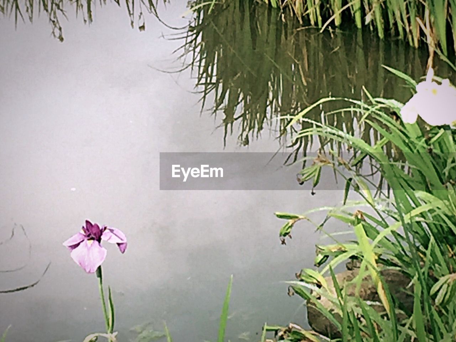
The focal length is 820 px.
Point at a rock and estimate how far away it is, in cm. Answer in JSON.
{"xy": [364, 293], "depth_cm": 201.9}
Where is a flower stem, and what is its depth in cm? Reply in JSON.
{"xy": [102, 296], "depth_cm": 175.8}
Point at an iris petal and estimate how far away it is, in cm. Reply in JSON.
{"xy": [89, 255], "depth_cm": 179.1}
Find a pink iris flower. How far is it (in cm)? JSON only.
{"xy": [93, 246], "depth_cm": 180.1}
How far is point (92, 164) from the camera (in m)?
2.359
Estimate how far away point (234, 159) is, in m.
2.343
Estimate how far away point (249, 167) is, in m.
2.342
